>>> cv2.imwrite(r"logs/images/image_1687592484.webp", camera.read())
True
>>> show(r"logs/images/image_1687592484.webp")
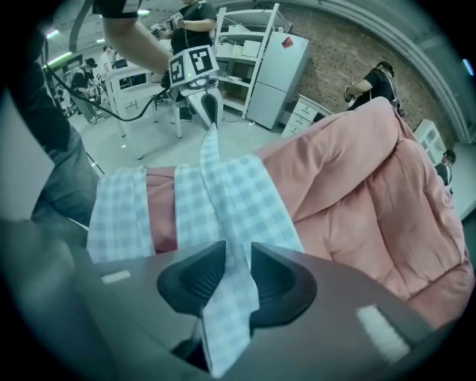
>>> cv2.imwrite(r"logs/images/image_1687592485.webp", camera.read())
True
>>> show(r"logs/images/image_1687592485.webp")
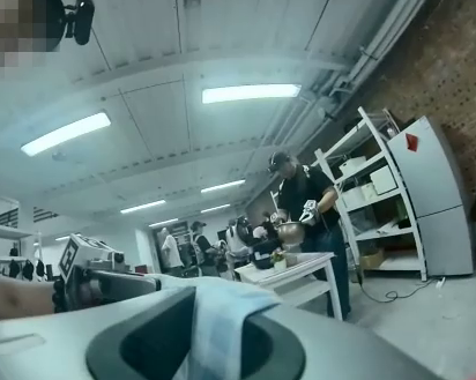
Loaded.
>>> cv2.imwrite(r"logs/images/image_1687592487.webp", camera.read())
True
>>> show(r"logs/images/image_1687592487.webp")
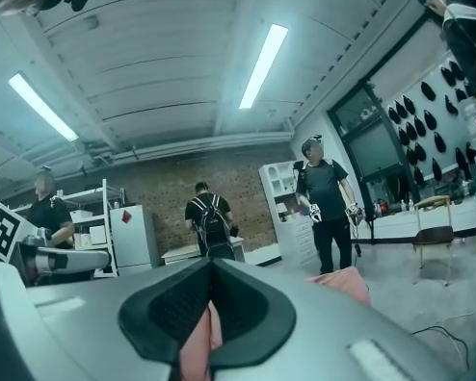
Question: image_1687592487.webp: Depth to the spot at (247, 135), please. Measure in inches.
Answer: 108.3 in

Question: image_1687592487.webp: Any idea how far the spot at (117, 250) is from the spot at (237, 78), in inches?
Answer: 118.1 in

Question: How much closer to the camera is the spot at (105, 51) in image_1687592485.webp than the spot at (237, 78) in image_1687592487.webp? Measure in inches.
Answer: 27.7 in

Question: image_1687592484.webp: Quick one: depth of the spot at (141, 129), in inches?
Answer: 45.0 in

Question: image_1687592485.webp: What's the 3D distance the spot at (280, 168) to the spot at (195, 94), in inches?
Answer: 56.0 in

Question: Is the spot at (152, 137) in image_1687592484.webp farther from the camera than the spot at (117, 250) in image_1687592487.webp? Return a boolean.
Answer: false

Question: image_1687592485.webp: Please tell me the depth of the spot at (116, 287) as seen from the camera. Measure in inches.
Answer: 6.1 in

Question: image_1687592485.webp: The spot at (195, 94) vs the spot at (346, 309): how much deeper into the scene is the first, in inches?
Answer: 23.8 in

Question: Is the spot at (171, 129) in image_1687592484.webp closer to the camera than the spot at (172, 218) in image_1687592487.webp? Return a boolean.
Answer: true

